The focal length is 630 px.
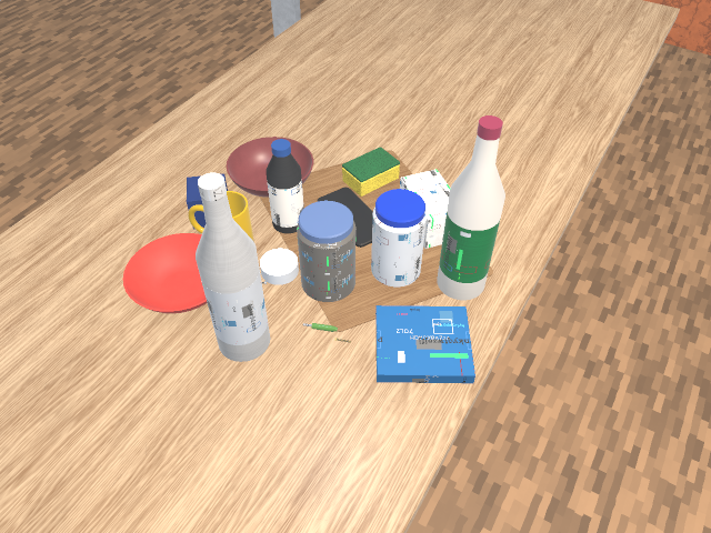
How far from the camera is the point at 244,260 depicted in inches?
30.63

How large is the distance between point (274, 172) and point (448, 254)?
0.30 metres

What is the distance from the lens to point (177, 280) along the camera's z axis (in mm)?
1009

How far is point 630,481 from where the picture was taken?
1670mm

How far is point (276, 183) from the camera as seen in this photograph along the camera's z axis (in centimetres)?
100.8

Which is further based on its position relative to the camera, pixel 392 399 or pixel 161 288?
pixel 161 288

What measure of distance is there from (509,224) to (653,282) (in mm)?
1285

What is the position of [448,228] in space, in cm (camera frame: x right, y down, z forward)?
(13.3, -5.5, 90.8)

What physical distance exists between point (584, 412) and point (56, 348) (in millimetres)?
1435

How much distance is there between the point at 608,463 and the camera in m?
1.70

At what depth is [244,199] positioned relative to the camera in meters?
1.01

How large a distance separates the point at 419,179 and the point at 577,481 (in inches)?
40.92

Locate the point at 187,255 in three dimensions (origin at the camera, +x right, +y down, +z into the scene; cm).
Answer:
(-27.4, -1.7, 103.1)

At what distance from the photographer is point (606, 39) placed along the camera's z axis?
5.108 ft

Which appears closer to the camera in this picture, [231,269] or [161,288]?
[231,269]

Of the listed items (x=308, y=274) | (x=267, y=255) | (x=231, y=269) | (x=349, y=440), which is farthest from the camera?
(x=267, y=255)

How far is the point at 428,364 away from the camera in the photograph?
88.1cm
